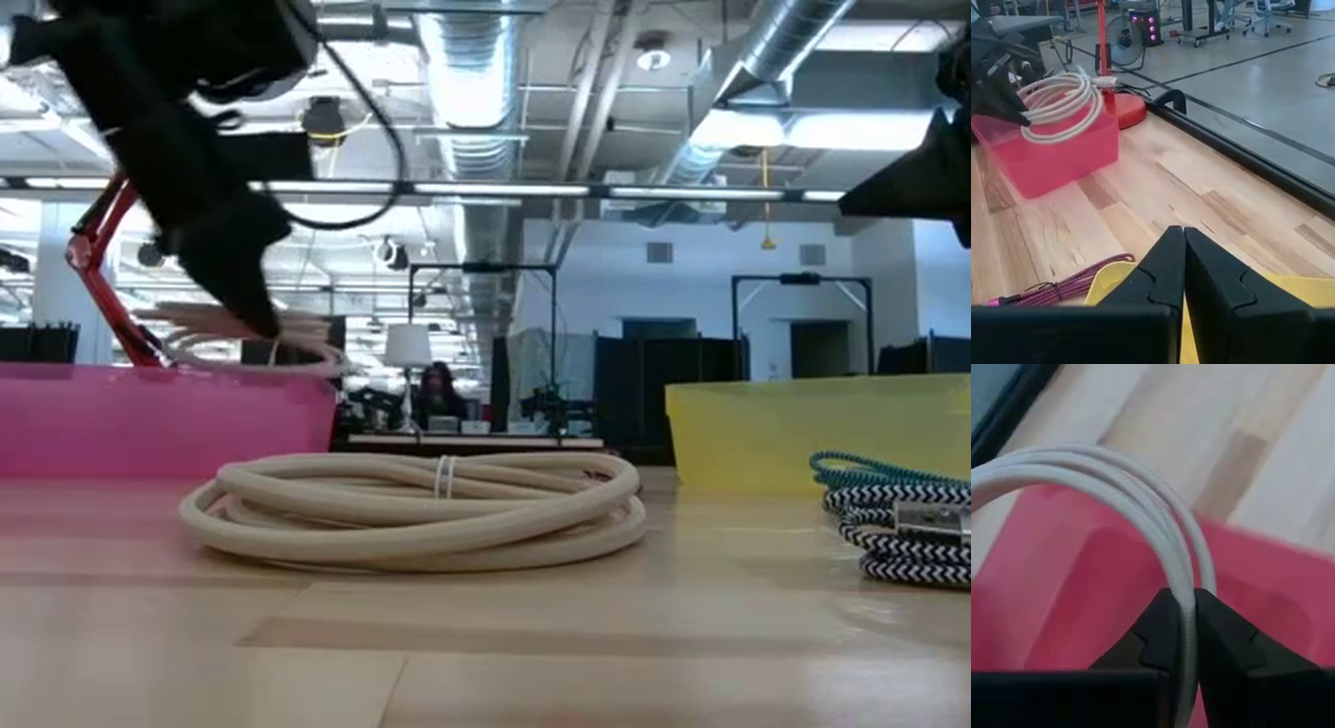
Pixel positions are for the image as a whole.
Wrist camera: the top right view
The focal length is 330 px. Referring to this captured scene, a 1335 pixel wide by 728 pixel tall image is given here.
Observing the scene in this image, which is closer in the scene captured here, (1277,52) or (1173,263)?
(1173,263)

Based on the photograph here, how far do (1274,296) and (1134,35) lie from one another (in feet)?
15.49

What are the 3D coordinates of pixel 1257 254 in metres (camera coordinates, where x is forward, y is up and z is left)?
(0.343, -0.076, -0.109)

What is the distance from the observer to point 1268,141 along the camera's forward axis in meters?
2.34

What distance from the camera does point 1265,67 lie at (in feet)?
12.12

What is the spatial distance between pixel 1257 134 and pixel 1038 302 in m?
2.36

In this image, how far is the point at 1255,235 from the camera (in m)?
0.37

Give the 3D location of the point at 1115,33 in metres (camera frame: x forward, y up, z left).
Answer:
(4.500, 2.017, 0.503)

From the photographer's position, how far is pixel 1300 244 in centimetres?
34.8

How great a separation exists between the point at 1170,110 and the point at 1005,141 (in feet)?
1.05

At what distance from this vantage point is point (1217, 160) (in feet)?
1.66

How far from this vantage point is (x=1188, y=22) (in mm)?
4933

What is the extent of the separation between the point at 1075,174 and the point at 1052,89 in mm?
149

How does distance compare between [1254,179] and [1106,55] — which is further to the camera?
[1106,55]

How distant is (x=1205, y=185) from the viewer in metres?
0.46

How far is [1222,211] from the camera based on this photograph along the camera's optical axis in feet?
1.33

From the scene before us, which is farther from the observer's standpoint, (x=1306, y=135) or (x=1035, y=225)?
(x=1306, y=135)
